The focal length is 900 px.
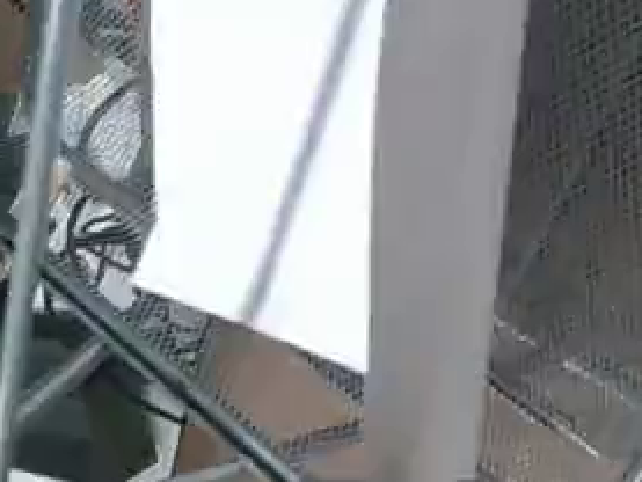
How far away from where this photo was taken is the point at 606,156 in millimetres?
252

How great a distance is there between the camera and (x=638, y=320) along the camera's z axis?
0.846 feet

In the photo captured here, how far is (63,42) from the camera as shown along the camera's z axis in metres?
0.205

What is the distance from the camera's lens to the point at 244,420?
331mm

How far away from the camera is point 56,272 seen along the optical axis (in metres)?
0.373

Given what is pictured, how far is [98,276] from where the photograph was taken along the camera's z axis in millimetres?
368

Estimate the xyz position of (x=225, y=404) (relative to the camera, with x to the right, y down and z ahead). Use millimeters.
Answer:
(-34, 60, 335)

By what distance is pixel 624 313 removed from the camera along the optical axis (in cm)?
26.1

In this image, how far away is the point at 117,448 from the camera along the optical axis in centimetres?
68.6

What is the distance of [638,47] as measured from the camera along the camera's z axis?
237 millimetres

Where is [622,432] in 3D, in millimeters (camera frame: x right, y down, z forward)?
(94, 60, 271)

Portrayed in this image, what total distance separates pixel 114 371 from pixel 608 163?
502 mm

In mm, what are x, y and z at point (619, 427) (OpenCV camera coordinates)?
(94, 59, 271)
